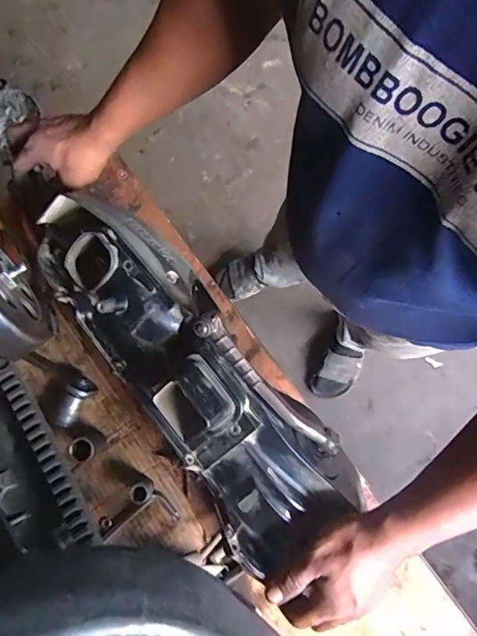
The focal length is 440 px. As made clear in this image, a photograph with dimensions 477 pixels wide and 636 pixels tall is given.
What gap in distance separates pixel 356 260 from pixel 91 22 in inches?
62.96

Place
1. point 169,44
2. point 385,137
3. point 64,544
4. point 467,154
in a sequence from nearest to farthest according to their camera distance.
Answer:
1. point 467,154
2. point 385,137
3. point 64,544
4. point 169,44

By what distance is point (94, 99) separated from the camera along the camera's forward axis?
160.3 cm

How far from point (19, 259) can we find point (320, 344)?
844 mm

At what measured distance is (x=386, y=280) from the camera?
1.087ft

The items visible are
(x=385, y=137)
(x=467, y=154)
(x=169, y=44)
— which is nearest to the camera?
(x=467, y=154)

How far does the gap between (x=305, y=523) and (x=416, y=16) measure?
0.399 metres

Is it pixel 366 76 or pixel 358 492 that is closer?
pixel 366 76

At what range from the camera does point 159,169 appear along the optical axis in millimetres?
1299

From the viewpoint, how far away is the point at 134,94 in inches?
18.43

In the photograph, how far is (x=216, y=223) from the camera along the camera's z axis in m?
1.374

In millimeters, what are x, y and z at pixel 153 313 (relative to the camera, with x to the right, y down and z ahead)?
(-83, -4, 433)

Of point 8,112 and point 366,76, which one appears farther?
point 8,112

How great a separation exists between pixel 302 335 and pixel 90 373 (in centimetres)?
81.0

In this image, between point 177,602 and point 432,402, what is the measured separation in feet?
4.168

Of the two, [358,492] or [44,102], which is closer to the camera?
[358,492]

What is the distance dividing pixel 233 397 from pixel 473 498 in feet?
0.701

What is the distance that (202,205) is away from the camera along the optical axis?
1363 mm

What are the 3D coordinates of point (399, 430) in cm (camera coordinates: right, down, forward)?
(45.0, 31.4, 123.8)

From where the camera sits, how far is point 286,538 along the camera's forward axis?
42.0 cm

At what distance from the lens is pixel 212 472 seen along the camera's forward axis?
0.432 m

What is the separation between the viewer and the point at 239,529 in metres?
0.411

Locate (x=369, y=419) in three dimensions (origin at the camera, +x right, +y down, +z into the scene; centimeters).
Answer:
(37.0, 28.6, 124.9)
